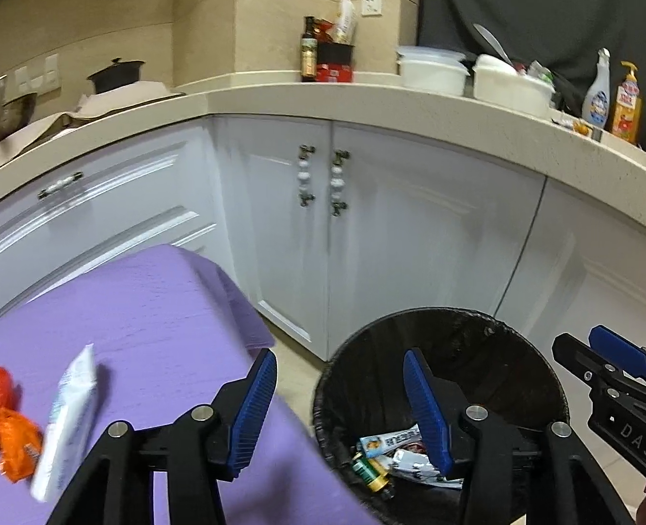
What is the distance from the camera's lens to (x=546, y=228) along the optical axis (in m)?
0.302

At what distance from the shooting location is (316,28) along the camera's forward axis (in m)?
0.731

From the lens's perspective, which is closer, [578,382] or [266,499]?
[266,499]

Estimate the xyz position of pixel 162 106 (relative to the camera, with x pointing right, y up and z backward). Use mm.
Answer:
(-374, 362, -552)

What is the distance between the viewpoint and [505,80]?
0.397m

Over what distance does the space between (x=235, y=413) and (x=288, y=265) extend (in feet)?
2.152

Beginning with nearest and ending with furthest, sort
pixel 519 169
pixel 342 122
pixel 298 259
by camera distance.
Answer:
pixel 519 169 < pixel 342 122 < pixel 298 259

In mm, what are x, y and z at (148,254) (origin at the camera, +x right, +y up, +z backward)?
(-215, 12, -324)

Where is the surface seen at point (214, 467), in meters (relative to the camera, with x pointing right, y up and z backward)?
(-0.029, -0.051, -0.060)

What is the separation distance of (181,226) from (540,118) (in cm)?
88.6

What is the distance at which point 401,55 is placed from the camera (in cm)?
61.5

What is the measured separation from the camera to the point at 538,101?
0.392m

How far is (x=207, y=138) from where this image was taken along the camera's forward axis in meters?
0.699

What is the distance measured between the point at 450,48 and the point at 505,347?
92.2 centimetres

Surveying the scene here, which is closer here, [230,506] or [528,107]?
[230,506]

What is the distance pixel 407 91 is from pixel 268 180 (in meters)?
0.385

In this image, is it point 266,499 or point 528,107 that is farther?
point 528,107

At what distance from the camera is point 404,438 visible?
316 mm

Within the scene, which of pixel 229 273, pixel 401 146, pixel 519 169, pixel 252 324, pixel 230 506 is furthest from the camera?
pixel 229 273

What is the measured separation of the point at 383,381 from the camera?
0.343m

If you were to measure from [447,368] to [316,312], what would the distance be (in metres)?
0.419

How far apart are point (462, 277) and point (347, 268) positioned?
0.236 metres

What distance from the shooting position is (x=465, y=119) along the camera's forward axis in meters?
0.294
